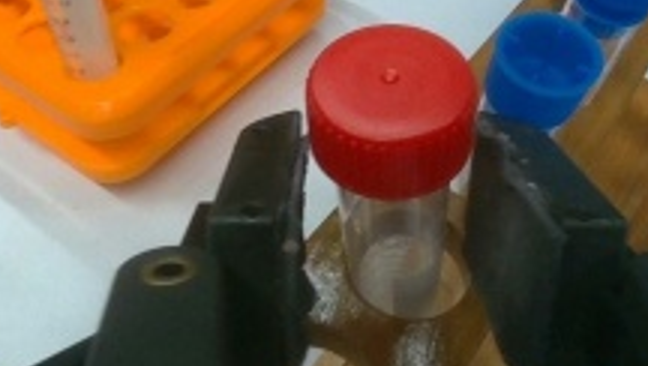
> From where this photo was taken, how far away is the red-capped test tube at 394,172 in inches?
approx. 2.5 inches
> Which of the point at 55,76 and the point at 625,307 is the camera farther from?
the point at 55,76
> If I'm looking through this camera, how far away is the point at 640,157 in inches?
approx. 8.8 inches
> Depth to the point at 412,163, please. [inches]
approx. 2.5 inches
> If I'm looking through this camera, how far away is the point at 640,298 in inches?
approx. 2.6 inches
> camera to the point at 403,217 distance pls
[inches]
approx. 2.9 inches
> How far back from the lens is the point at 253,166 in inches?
approx. 3.3 inches
